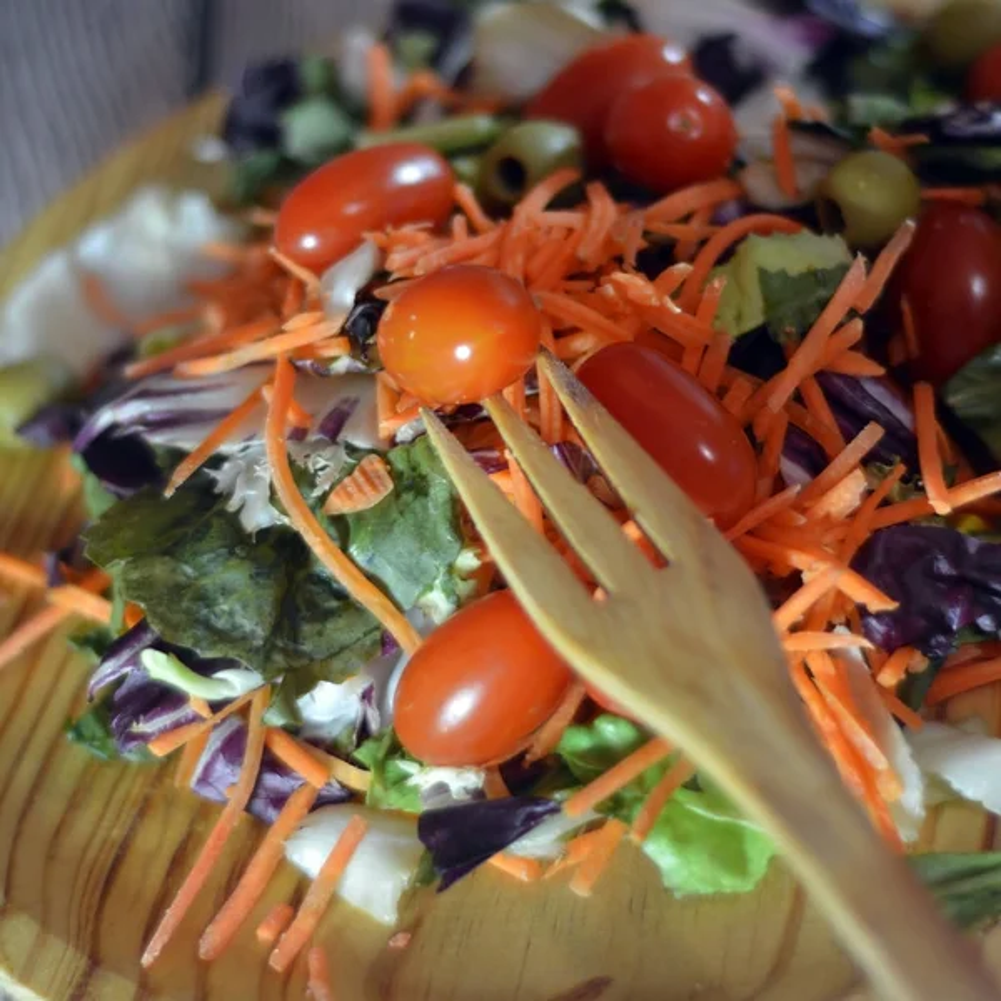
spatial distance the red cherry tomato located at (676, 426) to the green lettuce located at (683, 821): 2.3 in
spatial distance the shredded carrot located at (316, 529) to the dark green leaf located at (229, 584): 0.7 in
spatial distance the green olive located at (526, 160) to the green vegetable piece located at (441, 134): 1.3 in
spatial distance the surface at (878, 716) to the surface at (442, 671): 2.6 in
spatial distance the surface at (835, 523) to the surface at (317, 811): 3.6 in
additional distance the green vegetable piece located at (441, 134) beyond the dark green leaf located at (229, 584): 3.0 in
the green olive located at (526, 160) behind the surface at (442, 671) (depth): 2.7 in
